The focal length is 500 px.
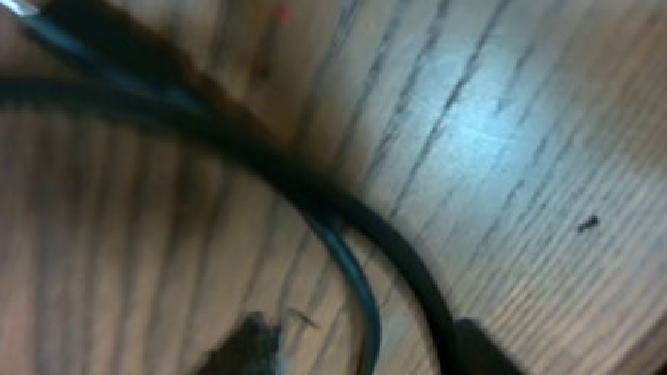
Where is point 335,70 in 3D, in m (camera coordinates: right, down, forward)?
(0.000, -0.024, 0.099)

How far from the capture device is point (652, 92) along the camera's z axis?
10.9 centimetres

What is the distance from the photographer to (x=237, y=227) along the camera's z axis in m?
0.118

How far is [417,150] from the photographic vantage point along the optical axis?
0.365ft

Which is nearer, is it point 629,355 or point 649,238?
point 649,238

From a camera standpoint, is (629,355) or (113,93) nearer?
(113,93)

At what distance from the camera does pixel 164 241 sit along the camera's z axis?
11.7 cm

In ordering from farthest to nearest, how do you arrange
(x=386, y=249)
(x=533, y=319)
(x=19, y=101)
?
(x=533, y=319) > (x=386, y=249) > (x=19, y=101)

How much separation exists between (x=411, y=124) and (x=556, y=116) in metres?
0.035

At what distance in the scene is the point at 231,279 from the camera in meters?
0.126

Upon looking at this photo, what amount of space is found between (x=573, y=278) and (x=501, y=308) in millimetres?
23

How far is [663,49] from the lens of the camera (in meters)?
0.103

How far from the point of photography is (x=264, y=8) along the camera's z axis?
91 mm

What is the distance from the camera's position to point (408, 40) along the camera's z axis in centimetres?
9.7

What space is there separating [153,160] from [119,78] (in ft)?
0.061

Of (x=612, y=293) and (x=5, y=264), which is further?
(x=612, y=293)

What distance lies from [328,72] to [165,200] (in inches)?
1.80

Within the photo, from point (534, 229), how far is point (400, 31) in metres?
0.067

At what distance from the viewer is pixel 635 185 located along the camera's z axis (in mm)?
124

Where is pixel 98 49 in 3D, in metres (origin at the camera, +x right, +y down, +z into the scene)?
(-0.042, -0.025, 0.091)

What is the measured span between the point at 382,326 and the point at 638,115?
8.7 centimetres

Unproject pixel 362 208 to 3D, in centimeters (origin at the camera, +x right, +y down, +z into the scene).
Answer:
(0.7, 0.5, 11.8)

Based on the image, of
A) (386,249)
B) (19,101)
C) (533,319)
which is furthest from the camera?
(533,319)
